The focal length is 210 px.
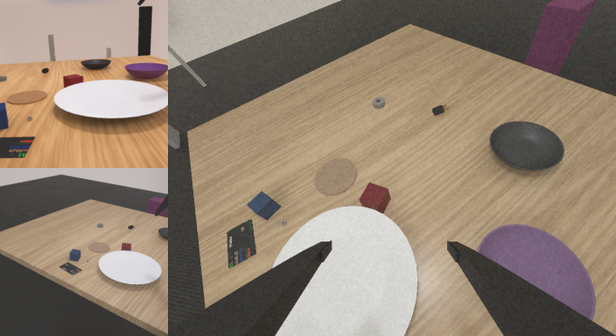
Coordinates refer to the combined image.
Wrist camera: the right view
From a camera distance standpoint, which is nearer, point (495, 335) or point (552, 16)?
point (495, 335)

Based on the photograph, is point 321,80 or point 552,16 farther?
point 552,16

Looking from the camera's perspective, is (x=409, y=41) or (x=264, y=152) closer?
(x=264, y=152)

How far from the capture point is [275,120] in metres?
0.655

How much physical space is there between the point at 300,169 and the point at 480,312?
46.6cm

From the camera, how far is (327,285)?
350mm

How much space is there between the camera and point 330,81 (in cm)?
74.7

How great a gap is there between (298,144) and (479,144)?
47.1 cm

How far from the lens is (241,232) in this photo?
17.23 inches

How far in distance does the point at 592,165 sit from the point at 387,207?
1.361 ft

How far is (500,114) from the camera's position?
1.730 ft

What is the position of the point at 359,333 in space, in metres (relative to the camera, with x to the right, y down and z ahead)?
(-0.047, 0.242, 0.304)

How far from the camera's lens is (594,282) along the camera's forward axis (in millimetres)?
303

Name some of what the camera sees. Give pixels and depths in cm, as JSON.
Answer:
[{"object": "card", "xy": [241, 243], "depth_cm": 42.2}, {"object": "coaster", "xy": [335, 177], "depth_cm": 48.2}, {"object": "cube", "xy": [375, 198], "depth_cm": 39.1}, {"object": "plate", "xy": [353, 277], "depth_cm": 35.2}, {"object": "charger", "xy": [439, 109], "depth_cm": 54.5}, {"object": "bowl", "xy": [542, 264], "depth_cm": 32.2}]

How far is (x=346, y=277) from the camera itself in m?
0.352

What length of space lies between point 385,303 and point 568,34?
174.2cm

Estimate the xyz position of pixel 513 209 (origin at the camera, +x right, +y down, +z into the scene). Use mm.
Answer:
(223, 77, 382)

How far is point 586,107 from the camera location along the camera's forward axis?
0.498 meters
